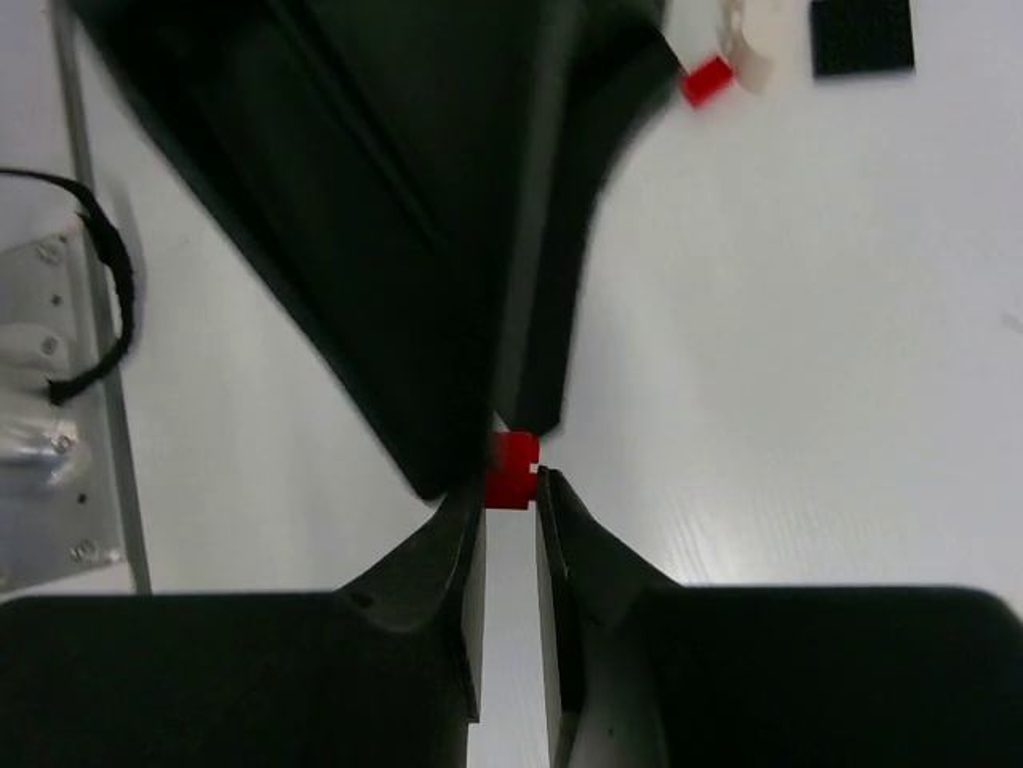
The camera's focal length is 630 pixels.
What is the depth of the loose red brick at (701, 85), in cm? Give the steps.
Real size ≈ 2.9 cm
Endpoints: (684, 98), (730, 64)
Size in the image = sqrt((730 - 684)^2 + (98 - 64)^2) = 57 px
Depth = focal length * real size / size in the image = 630 * 2.9 / 57 = 32.1 cm
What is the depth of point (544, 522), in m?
0.11
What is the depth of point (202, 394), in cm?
35.4
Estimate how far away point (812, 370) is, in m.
0.31
